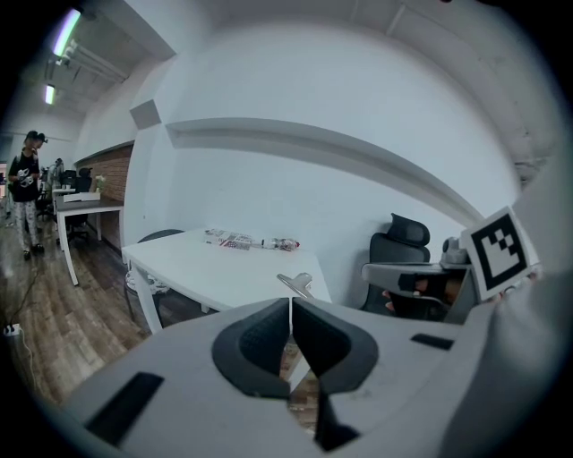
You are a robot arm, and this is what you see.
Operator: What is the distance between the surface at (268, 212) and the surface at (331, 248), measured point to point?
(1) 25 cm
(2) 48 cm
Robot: 2
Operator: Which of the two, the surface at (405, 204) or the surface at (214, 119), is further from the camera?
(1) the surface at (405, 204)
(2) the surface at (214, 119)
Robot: 1
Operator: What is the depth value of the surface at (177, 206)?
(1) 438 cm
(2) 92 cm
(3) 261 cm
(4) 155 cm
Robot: 2
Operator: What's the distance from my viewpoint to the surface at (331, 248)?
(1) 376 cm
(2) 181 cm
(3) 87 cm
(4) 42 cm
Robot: 3
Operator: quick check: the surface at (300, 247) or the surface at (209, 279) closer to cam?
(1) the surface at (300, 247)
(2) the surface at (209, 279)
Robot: 2
